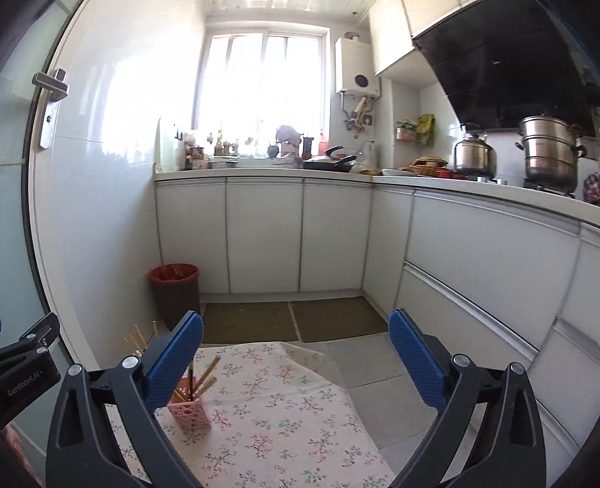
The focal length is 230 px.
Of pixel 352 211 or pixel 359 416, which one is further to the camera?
pixel 352 211

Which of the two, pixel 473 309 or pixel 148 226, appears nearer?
pixel 473 309

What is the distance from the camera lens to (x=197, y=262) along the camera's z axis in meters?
1.208

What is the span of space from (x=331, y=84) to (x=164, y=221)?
1612 mm

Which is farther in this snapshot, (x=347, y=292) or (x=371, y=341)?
(x=347, y=292)

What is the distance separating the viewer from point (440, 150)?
4.170ft

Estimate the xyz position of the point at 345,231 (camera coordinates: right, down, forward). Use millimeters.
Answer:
(277, -98, 1295)

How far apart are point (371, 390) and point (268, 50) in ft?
8.012

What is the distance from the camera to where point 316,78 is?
158.5cm

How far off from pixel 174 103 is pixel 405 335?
64.51 inches

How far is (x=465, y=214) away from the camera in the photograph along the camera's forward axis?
1.962ft

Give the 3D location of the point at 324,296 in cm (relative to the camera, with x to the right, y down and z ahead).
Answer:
(17.6, 29.9, 141.9)

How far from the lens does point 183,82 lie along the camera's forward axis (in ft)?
3.887

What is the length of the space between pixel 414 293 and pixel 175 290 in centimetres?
105.9

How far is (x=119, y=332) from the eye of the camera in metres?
0.661

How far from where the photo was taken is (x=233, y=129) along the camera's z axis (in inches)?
63.05

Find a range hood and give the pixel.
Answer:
(506, 68)

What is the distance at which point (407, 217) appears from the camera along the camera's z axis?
947 millimetres
